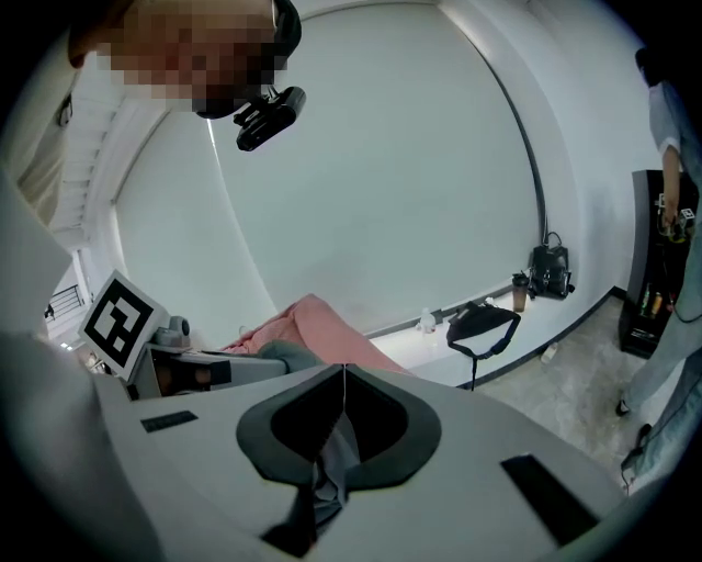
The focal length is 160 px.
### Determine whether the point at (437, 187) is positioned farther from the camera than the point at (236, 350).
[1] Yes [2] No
1

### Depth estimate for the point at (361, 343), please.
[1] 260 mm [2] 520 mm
2

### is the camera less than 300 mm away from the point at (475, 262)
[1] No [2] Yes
1

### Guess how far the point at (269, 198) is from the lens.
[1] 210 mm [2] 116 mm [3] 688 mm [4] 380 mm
3

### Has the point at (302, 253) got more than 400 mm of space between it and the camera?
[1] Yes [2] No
1

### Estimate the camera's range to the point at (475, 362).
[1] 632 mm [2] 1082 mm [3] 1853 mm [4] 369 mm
1

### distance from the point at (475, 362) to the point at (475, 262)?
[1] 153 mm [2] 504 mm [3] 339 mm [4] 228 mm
2

